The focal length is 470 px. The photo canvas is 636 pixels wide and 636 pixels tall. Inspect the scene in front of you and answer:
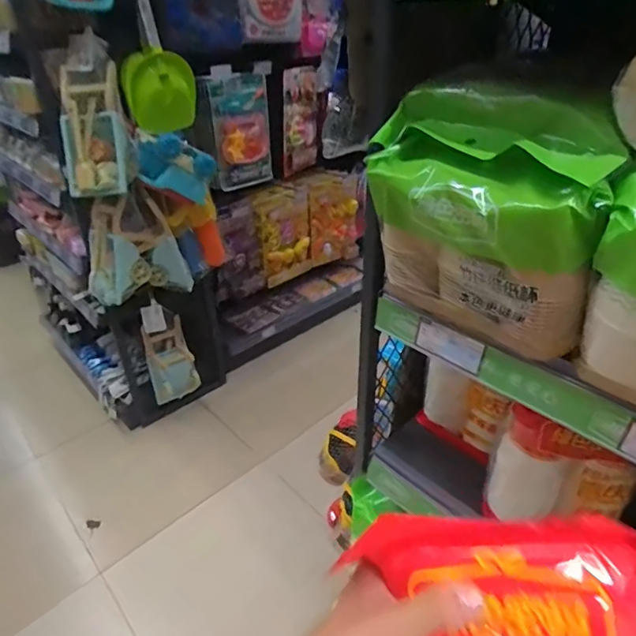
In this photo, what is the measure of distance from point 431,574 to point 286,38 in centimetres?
187.6

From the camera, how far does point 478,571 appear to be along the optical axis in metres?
0.244

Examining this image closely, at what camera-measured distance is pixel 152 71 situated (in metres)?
1.199

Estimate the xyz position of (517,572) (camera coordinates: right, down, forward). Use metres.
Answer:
(0.103, 0.131, 0.241)

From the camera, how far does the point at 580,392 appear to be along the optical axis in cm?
40.6

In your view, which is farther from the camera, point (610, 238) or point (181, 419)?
point (181, 419)

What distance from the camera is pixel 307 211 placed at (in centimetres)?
208.8

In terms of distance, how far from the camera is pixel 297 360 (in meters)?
2.114

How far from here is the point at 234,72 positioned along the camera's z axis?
1631 mm

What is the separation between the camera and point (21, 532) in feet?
4.740

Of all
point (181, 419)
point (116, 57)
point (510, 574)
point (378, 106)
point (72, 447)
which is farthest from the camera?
point (181, 419)

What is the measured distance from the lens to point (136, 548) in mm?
1397

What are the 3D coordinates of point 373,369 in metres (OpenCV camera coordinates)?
(0.080, 0.075, 0.675)

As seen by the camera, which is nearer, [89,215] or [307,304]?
[89,215]

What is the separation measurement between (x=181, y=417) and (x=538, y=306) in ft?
5.541

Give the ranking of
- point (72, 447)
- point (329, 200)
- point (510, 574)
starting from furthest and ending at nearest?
point (329, 200)
point (72, 447)
point (510, 574)

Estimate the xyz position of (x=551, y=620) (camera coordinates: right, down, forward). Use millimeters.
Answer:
(116, 151, 233)

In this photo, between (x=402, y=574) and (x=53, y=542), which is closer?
(x=402, y=574)

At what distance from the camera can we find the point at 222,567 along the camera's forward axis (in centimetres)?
141.8

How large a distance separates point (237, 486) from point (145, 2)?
139.1 cm

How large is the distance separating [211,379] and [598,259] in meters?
1.746

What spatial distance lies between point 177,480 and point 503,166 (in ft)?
5.160

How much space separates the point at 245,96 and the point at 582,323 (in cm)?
164.1
